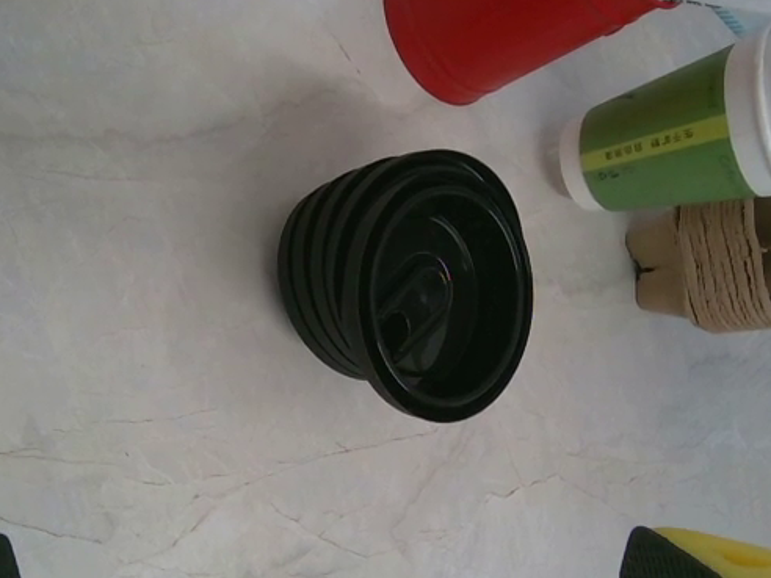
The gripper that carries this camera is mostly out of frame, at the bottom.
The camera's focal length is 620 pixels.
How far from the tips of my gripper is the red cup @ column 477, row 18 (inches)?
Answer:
11.0 inches
